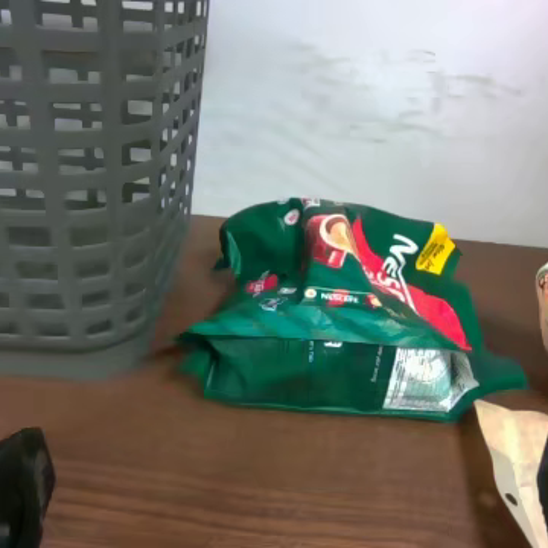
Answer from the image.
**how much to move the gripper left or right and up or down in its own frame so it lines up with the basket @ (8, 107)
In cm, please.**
The alignment correction needed for the basket @ (8, 107) in the tool frame is 14 centimetres to the left and 5 centimetres up.

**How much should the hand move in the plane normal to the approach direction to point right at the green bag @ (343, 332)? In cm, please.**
Shift 3 centimetres to the right and 9 centimetres down.

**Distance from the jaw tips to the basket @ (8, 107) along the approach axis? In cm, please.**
Approx. 18 centimetres.

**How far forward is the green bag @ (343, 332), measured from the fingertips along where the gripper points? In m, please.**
Looks like 0.19 metres.

